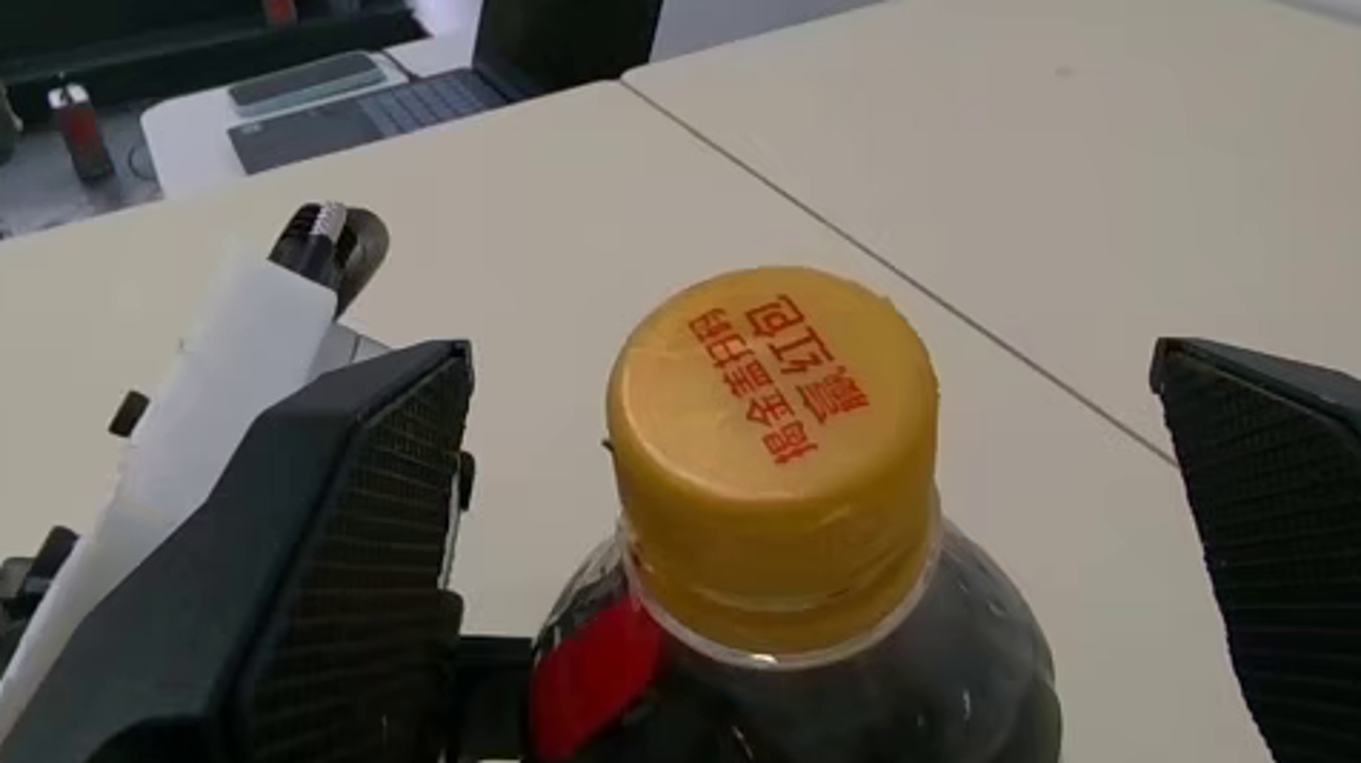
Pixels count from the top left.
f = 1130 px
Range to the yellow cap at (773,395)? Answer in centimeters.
9.0 cm
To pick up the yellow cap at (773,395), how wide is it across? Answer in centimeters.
2.5 cm
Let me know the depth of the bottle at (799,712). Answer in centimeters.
10.2 cm
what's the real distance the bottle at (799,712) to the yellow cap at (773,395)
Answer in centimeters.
3.2 cm
